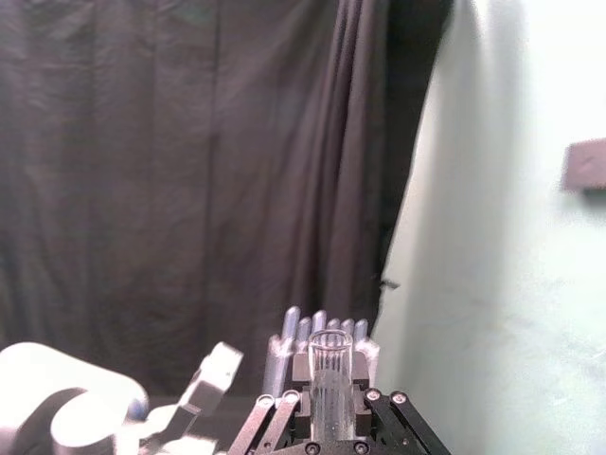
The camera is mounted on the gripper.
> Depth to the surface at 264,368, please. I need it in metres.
Estimated at 1.189 metres.
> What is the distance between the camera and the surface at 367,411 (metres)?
Maybe 0.145 metres.
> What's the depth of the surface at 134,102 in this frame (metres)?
Somewhere near 1.130 metres.
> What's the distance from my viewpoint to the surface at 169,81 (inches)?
44.7 inches.
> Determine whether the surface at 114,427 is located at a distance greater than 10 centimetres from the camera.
Yes
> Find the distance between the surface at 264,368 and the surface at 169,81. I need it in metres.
Roughly 0.943 metres in a straight line.
